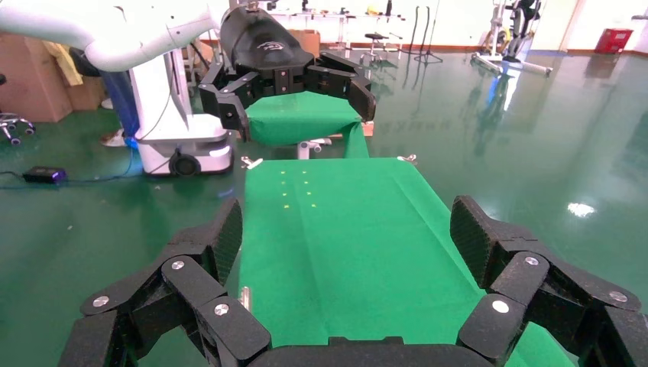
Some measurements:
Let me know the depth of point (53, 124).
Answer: 2.52m.
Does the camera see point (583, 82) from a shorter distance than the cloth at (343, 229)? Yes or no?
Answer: No.
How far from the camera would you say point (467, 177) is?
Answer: 2.04m.
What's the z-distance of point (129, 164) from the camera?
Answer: 2.00m.
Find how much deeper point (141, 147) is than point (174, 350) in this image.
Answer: 0.78m.
